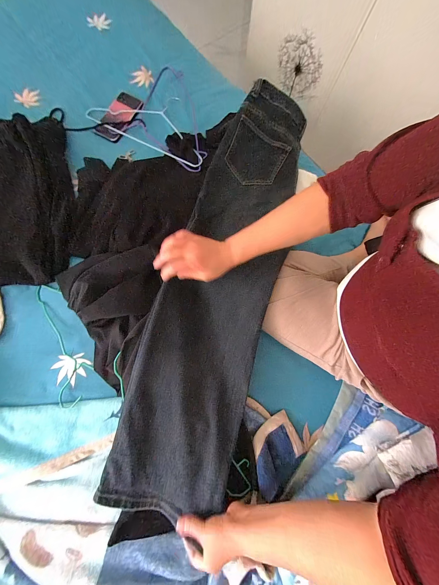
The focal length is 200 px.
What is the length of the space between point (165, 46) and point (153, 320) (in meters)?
0.857

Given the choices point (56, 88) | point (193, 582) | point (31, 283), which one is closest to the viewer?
point (193, 582)

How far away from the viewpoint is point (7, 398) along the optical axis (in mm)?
425

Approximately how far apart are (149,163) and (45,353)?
1.724 ft

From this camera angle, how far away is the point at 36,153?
489 millimetres

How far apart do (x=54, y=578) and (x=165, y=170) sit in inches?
33.67

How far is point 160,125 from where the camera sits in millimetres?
563

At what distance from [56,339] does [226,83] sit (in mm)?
882

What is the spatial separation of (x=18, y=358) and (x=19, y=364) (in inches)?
0.48

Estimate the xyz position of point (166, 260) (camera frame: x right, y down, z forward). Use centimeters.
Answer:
(-9.6, -5.8, 35.7)

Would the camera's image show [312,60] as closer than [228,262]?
No

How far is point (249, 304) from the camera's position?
0.419 m

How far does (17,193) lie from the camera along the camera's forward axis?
1.554 feet

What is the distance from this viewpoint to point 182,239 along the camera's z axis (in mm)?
363

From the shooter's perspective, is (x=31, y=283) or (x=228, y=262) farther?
(x=31, y=283)

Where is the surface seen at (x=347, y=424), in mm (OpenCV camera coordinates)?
(286, 295, 442)

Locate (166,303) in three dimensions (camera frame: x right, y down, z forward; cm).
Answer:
(-10.6, 2.2, 39.8)

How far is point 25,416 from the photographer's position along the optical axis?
0.419 metres

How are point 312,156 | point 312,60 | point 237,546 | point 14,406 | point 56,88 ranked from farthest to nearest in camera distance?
point 312,156 > point 312,60 > point 56,88 > point 14,406 > point 237,546

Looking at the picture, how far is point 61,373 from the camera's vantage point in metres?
0.446

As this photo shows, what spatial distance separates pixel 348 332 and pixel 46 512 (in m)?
0.703

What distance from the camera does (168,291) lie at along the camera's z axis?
39.8 cm
